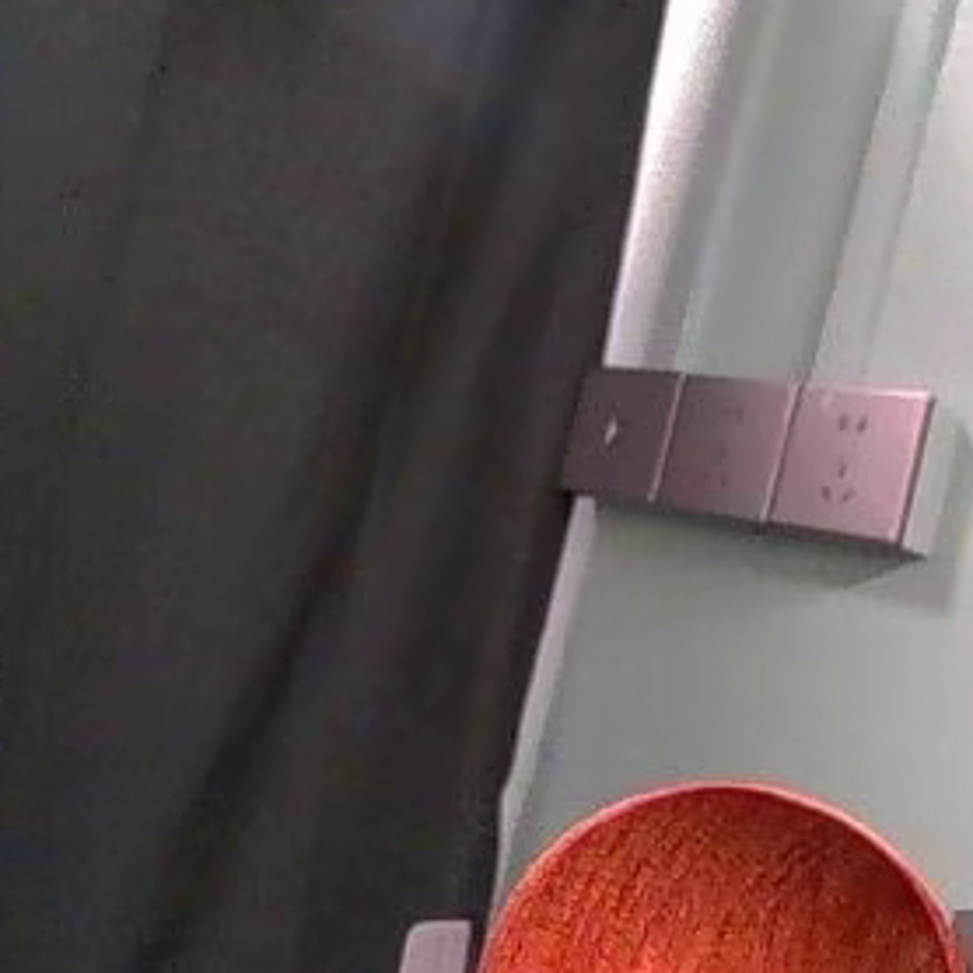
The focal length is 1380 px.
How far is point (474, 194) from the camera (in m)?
0.903
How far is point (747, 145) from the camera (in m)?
0.927
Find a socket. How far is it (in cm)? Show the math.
Pixel: (733, 421)
Endpoints: (709, 514), (742, 378)
Size in the image = √((742 - 709)² + (514 - 378)²) = 140 px
Real size ≈ 8.5 cm
Depth = focal length · real size / size in the image = 1380 · 8.5 / 140 = 83.8 cm
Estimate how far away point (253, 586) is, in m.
0.845
